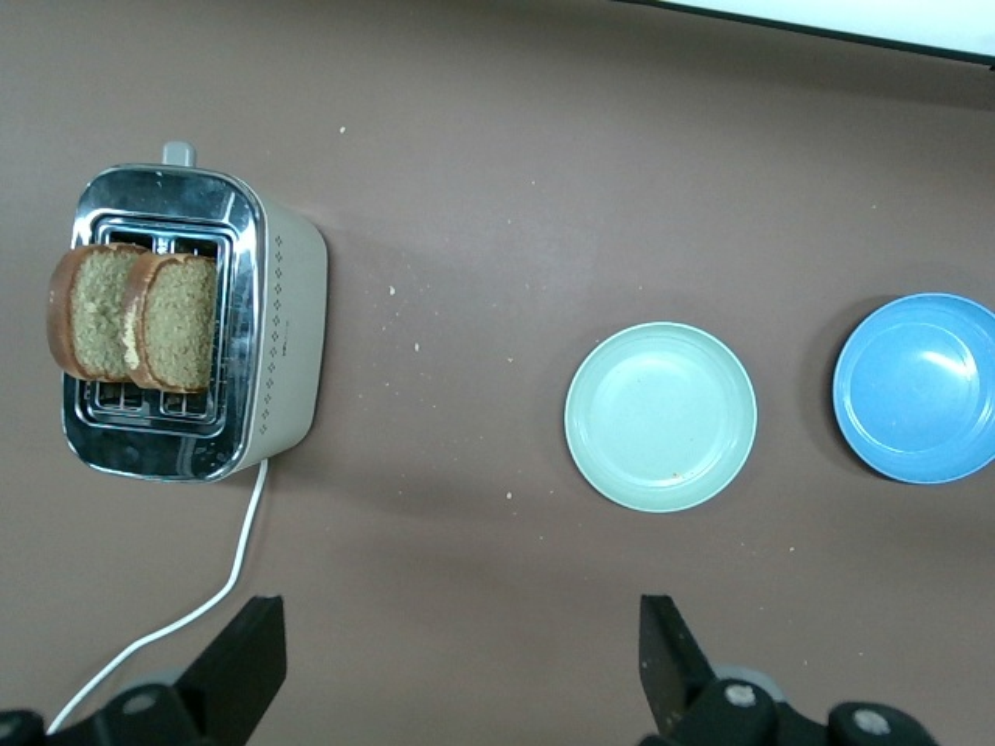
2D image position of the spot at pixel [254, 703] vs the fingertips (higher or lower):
lower
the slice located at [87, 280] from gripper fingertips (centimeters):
41.9
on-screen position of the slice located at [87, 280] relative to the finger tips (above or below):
above
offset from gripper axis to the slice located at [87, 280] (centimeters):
29.2 to the left, 11.0 up
